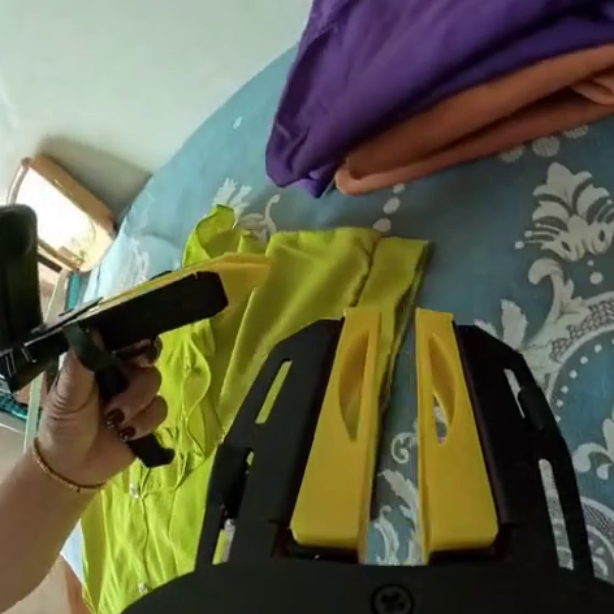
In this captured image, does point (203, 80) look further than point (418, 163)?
Yes

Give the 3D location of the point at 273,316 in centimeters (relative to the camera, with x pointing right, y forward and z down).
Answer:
(-3.4, 36.9, 0.9)

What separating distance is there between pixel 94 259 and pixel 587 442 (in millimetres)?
1568

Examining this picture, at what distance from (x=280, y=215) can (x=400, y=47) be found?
0.898 feet

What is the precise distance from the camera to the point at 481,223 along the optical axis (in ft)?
0.821

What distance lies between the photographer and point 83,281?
1420 millimetres

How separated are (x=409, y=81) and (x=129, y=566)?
744 millimetres

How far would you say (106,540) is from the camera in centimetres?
61.1

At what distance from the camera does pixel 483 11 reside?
0.508 ft

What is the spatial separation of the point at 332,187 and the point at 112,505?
0.692m

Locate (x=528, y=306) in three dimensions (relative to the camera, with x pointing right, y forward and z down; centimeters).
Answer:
(14.1, 20.4, -0.1)

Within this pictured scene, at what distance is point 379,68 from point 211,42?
70.5cm

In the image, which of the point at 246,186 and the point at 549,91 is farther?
the point at 246,186

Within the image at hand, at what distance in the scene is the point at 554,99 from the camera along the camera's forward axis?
209mm

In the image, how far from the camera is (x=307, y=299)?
13.46 inches

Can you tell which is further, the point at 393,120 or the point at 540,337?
the point at 393,120

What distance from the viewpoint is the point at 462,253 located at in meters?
0.255

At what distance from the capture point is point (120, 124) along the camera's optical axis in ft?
3.075

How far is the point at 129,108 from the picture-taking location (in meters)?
0.889

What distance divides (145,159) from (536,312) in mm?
1187

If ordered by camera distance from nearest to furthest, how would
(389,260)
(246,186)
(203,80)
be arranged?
(389,260)
(246,186)
(203,80)

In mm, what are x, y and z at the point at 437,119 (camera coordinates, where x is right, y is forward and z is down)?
(89, 235, -139)

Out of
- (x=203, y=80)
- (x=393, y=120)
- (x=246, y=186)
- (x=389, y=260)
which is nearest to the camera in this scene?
(x=393, y=120)
